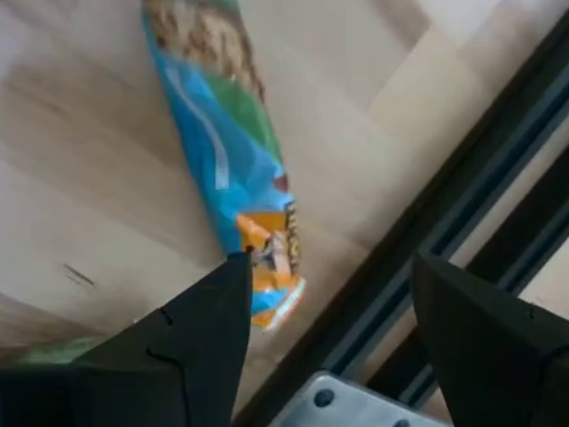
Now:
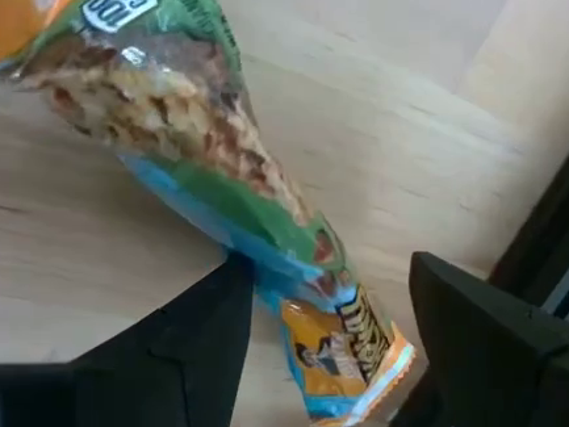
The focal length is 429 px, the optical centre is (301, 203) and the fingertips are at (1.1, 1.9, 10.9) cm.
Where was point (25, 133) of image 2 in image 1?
[87, 63]
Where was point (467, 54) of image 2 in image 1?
[375, 88]
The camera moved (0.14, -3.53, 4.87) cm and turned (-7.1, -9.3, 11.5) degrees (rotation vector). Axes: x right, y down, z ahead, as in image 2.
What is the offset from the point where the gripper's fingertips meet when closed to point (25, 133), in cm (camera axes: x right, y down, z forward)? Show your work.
Match in image 1: (87, 63)
Lens distortion: small
Without the rotation = (87, 63) rotated by (7.1, 9.3, -11.5) degrees = (133, 52)
Shift in x = 133 - 25 = 108 px
Pixels from centre = 133 - 301 = -168 px
Depth = (focal length * move right - pixels from centre * move ahead) / shift = (429 * 0.14 - (-168) * 4.87) / 108 = (60.06 - (-818.16)) / 108 = 878.22 / 108 = 8.1 cm
Right of the camera = (x - centre x) * depth / focal length = (25 - 301) * 8.1 / 429 = -5.2 cm
Down from the camera = (y - centre y) * depth / focal length = (133 - 203) * 8.1 / 429 = -1.3 cm
From the fingertips = (right, down, depth) - fingertips = (-5.2, -1.3, 8.1) - (1.1, 1.9, 10.9) = (-6.3, -3.2, -2.8) cm
Between the fingers? no
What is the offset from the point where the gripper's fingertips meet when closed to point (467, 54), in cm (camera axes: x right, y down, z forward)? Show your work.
Match in image 1: (375, 88)
Lens distortion: small
Without the rotation = (375, 88) rotated by (7.1, 9.3, -11.5) degrees = (422, 2)
Shift in y = 2 - 54 = -52 px
Pixels from centre = 2 - 203 = -201 px
Depth = (focal length * move down - pixels from centre * move ahead) / shift = (429 * (-3.53) - (-201) * 4.87) / (-52) = (-1514.37 - (-978.87)) / (-52) = -535.5 / (-52) = 10.3 cm
Right of the camera = (x - centre x) * depth / focal length = (467 - 301) * 10.3 / 429 = 4.0 cm
Down from the camera = (y - centre y) * depth / focal length = (54 - 203) * 10.3 / 429 = -3.6 cm
From the fingertips = (right, down, depth) - fingertips = (4.0, -3.6, 10.3) - (1.1, 1.9, 10.9) = (2.9, -5.5, -0.6) cm
Between the fingers? no
